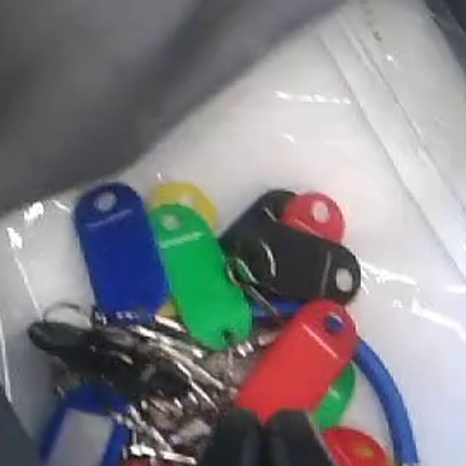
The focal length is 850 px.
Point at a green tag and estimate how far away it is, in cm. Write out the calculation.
Pixel: (213, 308)
Edges: (164, 206), (230, 343)
Apparent span = √((230 - 164)² + (343 - 206)²) = 152 px
True span ≈ 4.6 cm
Depth = focal length × true span / apparent span = 850 × 4.6 / 152 = 25.7 cm
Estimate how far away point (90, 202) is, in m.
0.26
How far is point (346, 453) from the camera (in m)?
0.25
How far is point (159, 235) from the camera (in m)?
0.26
